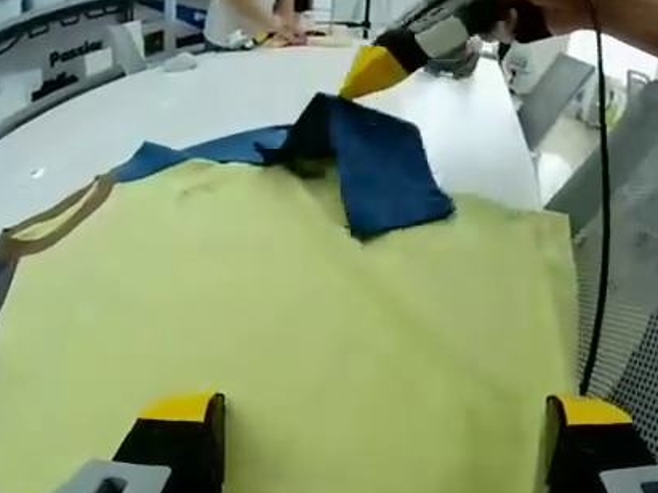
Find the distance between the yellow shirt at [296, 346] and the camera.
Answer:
~147 millimeters
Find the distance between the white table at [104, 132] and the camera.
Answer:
~416 millimeters
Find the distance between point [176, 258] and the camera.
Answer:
~192 millimeters
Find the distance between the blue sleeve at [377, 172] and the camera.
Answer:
~232 millimeters
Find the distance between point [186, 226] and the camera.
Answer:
~218 millimeters
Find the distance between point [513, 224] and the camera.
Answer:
~224 millimeters
